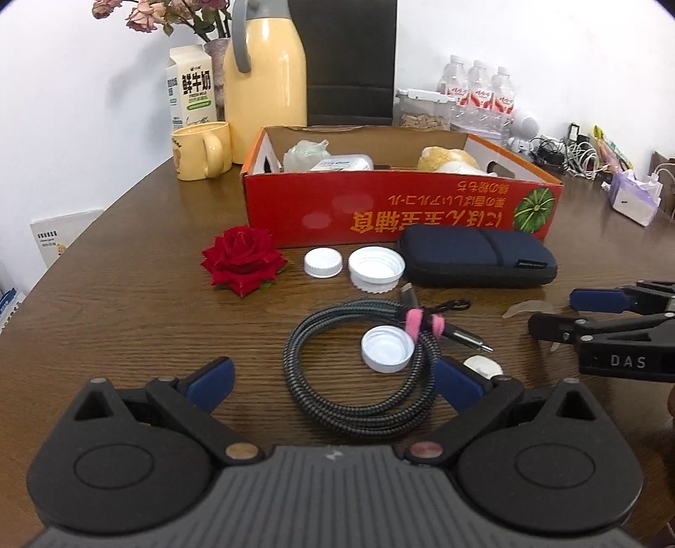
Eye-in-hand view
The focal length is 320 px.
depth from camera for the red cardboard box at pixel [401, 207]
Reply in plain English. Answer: In this image, the depth of the red cardboard box at pixel [401, 207] is roughly 26.0 cm.
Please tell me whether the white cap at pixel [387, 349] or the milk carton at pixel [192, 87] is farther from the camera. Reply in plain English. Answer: Out of the white cap at pixel [387, 349] and the milk carton at pixel [192, 87], the one further from the camera is the milk carton.
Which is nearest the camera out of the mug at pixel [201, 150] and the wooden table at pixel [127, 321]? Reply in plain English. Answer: When the mug at pixel [201, 150] and the wooden table at pixel [127, 321] are compared by distance to the camera, the closer is the wooden table.
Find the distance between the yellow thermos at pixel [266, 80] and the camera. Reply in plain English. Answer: The camera depth at the yellow thermos at pixel [266, 80] is 39.5 cm.
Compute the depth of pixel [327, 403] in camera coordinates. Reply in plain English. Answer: The distance between the lens and pixel [327, 403] is 14.8 cm.
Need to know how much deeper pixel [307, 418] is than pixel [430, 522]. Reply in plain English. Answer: With pixel [430, 522] set to zero depth, pixel [307, 418] sits at 11.3 cm.
